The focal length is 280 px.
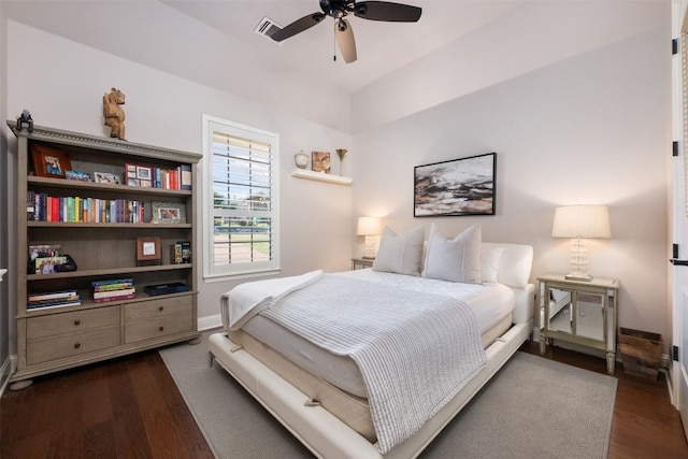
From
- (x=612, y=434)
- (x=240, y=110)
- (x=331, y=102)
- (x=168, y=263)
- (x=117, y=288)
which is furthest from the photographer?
(x=331, y=102)

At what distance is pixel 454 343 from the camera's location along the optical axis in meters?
1.55

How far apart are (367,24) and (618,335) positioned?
3.72 m

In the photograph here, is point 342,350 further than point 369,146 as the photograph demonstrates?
No

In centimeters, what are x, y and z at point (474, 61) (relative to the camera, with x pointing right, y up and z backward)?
(149, 191, -324)

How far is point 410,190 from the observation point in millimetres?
3875

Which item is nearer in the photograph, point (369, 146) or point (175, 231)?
point (175, 231)

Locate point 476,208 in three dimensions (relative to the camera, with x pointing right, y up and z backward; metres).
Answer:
(1.49, 0.24, -3.18)

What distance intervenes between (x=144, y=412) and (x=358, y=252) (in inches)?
130

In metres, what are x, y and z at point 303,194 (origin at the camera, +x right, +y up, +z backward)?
(-0.57, 0.50, -4.04)

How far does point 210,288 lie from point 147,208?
1.07 m

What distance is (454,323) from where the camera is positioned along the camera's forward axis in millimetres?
1622

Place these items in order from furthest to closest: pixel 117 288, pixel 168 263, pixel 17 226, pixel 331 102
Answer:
pixel 331 102, pixel 168 263, pixel 117 288, pixel 17 226

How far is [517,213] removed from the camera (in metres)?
2.93

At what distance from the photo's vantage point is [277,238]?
3764mm

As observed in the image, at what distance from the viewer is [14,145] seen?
87.3 inches

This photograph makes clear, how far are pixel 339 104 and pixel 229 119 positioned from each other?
1.86m

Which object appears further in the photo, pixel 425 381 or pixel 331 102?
pixel 331 102

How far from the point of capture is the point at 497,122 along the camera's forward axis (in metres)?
3.05

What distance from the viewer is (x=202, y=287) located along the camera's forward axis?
3.17 m

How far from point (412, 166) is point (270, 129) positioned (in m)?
1.94

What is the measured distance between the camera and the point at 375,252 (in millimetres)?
4121

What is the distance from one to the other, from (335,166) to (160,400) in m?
3.58
